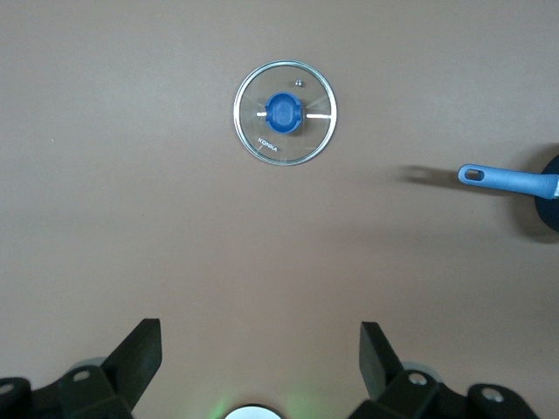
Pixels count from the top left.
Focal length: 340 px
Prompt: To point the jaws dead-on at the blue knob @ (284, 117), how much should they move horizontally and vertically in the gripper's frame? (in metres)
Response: right by 0.013 metres, then up by 0.178 metres

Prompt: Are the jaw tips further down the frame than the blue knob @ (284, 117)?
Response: yes

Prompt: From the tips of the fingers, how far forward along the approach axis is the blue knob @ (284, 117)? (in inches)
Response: 14.7 inches

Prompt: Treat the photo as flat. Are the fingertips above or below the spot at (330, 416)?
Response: above

